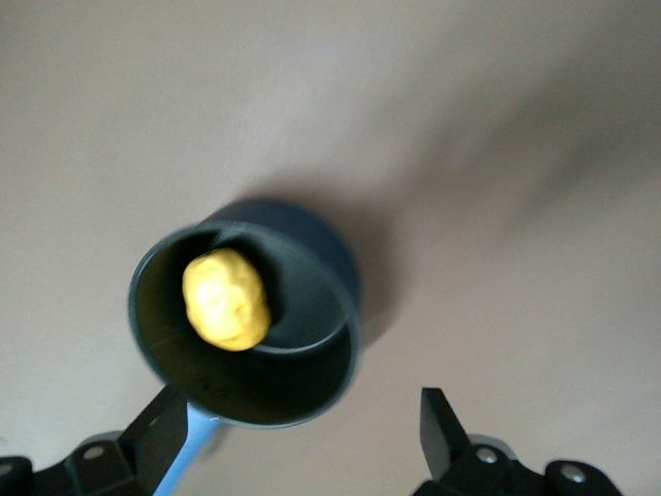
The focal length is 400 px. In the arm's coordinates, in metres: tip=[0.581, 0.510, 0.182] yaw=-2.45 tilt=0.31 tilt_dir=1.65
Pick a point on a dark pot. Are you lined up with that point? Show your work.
Dark pot: pixel (310, 300)
Spot straight below the gripper: (342, 287)
Error right in the image ≈ -0.041 m
Error up in the image ≈ -0.054 m
Image right, in the arm's axes = (cos(yaw), sin(yaw)) = (cos(-2.45), sin(-2.45)) = (-0.770, -0.638)
Image up, in the arm's axes = (-sin(yaw), cos(yaw)) = (0.638, -0.770)
Move = error right × image right + error up × image up = -0.041 × (-0.770, -0.638) + (-0.054) × (0.638, -0.770) = (-0.003, 0.068) m
Target = tip + move = (0.581, 0.510) + (-0.003, 0.068) = (0.578, 0.578) m
Length of the move = √((-0.003)² + 0.068²) = 0.068 m
Lined up (within 0.02 m)? 0.068 ≥ 0.02, so no
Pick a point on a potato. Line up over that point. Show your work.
Potato: pixel (225, 301)
Spot straight below the gripper: (342, 287)
Error right in the image ≈ -0.091 m
Error up in the image ≈ -0.026 m
Image right, in the arm's axes = (cos(yaw), sin(yaw)) = (cos(-2.45), sin(-2.45)) = (-0.770, -0.638)
Image up, in the arm's axes = (-sin(yaw), cos(yaw)) = (0.638, -0.770)
Move = error right × image right + error up × image up = -0.091 × (-0.770, -0.638) + (-0.026) × (0.638, -0.770) = (0.053, 0.078) m
Target = tip + move = (0.581, 0.510) + (0.053, 0.078) = (0.634, 0.588) m
Length of the move = √(0.053² + 0.078²) = 0.094 m
Lined up before moving (within 0.02 m)? 0.094 ≥ 0.02, so no
